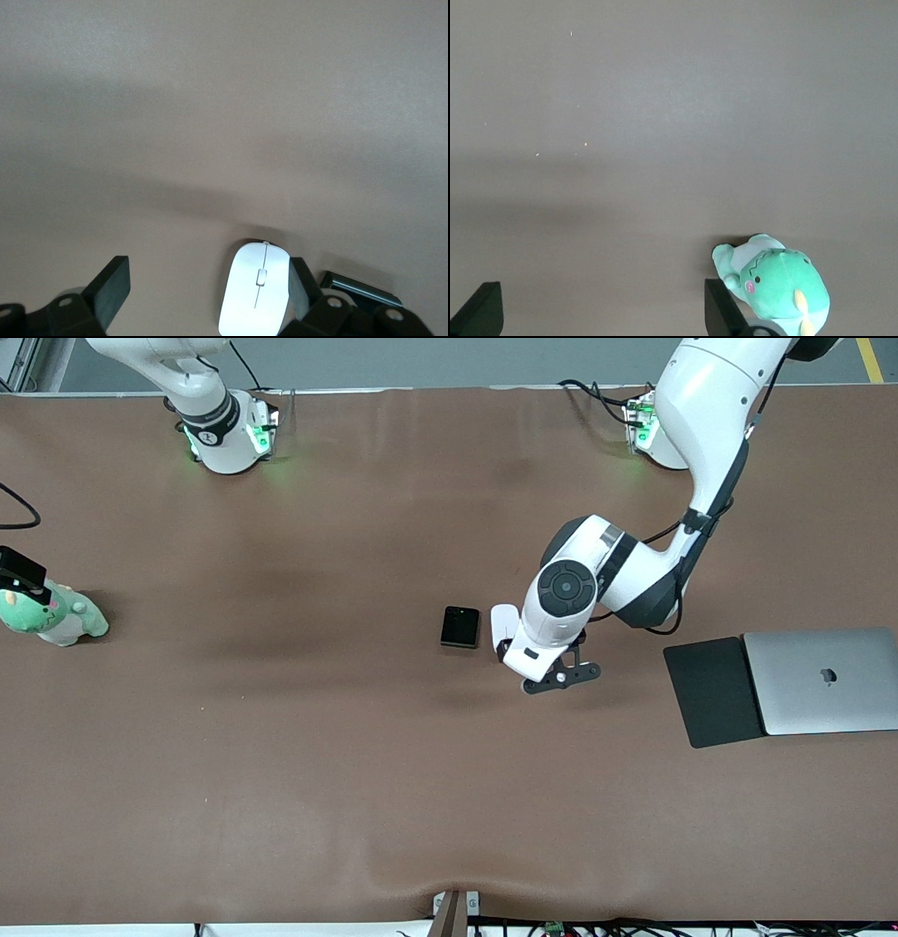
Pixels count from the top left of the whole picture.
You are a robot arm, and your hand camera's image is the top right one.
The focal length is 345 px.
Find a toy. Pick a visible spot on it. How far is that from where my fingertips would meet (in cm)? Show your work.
Where the fingertips would meet: pixel (603, 286), depth ≈ 16.4 cm
Toy: pixel (775, 288), depth ≈ 41.6 cm
Ahead = object depth − fingertip depth = 41.6 − 16.4 = 25.2 cm
Right of the fingertips ≈ 19.3 cm
Down from the fingertips ≈ 9.5 cm
Total distance = √(ahead² + right² + down²) = √(25.2² + 19.3² + 9.5²) = 33.1 cm
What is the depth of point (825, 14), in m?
0.549
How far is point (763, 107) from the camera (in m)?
0.564
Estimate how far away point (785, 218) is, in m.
0.584
